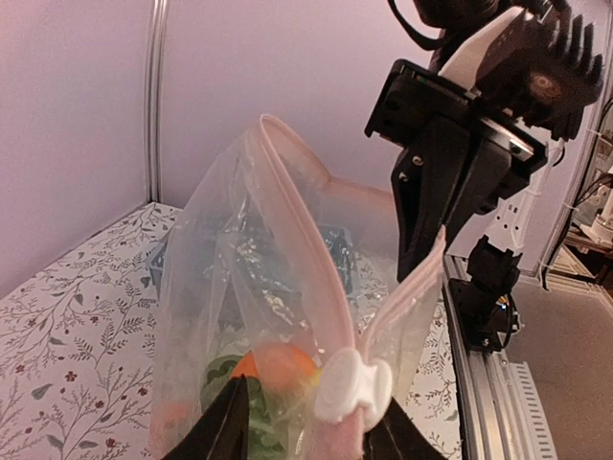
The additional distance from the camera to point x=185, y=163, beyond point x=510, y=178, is 60.3 cm.
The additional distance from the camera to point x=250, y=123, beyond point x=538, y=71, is 61.6 cm.
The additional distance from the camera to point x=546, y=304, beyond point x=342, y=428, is 50.8 cm.
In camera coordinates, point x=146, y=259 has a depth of 55.5 cm.
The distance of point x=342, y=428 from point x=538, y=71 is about 12.1 cm.
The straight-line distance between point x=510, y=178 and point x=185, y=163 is 74.5 cm.
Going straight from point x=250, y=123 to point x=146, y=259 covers 36.6 cm.
